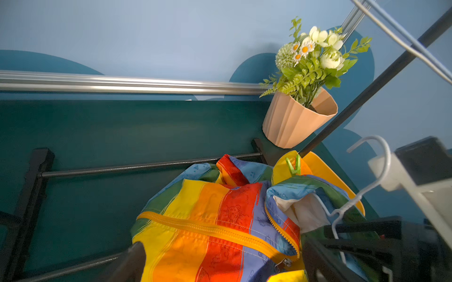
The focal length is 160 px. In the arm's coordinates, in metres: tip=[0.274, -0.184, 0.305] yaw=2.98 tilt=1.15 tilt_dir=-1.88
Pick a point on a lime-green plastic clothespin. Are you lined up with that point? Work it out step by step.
Lime-green plastic clothespin: at (297, 160)
Spot straight below the gripper: (186, 264)
Gap right in the image ≈ 0.214 m
Gap up in the image ≈ 0.182 m
Image right, in the arm's axes = (cos(yaw), sin(yaw)) = (cos(2.98), sin(2.98)) = (-0.987, 0.161)
Image up, in the arm's axes = (-sin(yaw), cos(yaw)) = (-0.161, -0.987)
Move = gap right × image right + gap up × image up = 0.214 × (-0.987, 0.161) + 0.182 × (-0.161, -0.987) = (-0.241, -0.145) m
New position = tip + move = (0.274, -0.184) + (-0.241, -0.145) = (0.033, -0.329) m
Length of the move = √((-0.241)² + (-0.145)²) = 0.281 m
Lined up (within 0.02 m)? 0.281 ≥ 0.02, so no
